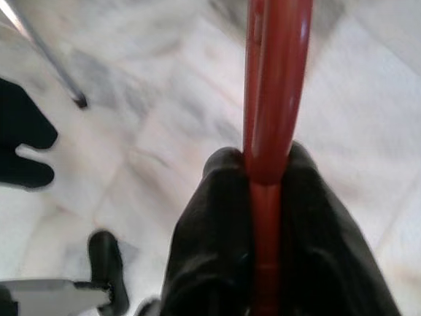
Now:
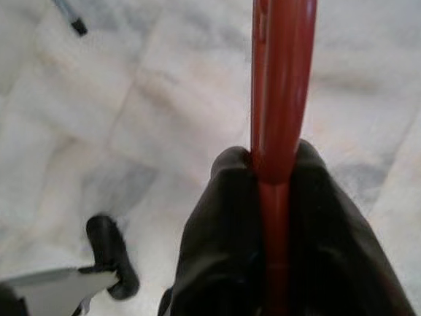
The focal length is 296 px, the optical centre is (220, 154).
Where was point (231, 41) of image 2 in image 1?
[223, 132]
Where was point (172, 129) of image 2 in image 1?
[157, 211]
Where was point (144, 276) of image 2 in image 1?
out of view
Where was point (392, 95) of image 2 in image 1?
[372, 201]
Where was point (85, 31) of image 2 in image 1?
[86, 106]
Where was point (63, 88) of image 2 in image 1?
[59, 158]
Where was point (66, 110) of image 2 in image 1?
[59, 180]
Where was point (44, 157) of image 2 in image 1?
[31, 223]
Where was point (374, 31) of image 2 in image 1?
[359, 137]
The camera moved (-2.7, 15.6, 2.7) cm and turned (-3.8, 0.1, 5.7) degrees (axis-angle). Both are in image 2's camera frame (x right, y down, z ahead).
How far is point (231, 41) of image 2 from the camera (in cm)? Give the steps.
In image 1: (223, 132)
Lens distortion: small
Corrected for the turn = (223, 132) rotated by (3.8, -0.1, -5.7) degrees = (219, 112)
Parallax in y = 112 - 41 = 71 px
Pixels from centre = 112 - 154 = -42 px
Depth = (focal length * move down - pixels from centre * move ahead) / parallax = (296 * 15.6 - (-42) * 2.7) / 71 = (4617.6 - (-113.4)) / 71 = 4731 / 71 = 66.6 cm
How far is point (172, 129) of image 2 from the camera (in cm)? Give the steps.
In image 1: (157, 211)
Lens distortion: small
Corrected for the turn = (157, 211) rotated by (3.8, -0.1, -5.7) degrees = (162, 197)
Parallax in y = 197 - 129 = 68 px
Pixels from centre = 197 - 154 = 43 px
Depth = (focal length * move down - pixels from centre * move ahead) / parallax = (296 * 15.6 - 43 * 2.7) / 68 = (4617.6 - 116.1) / 68 = 4501.5 / 68 = 66.2 cm
